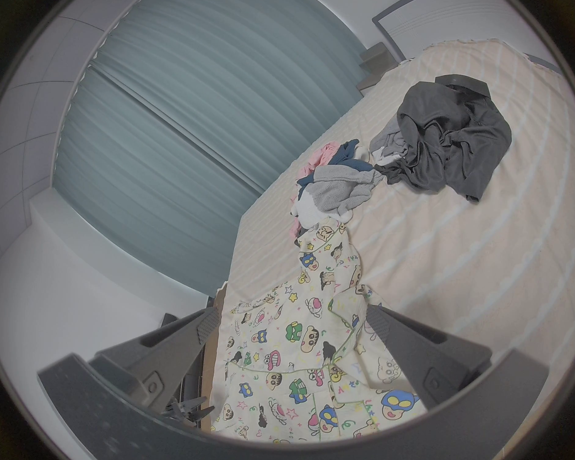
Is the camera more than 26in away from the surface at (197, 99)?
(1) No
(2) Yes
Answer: (2)
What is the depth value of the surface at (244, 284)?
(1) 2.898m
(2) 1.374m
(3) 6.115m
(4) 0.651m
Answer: (4)
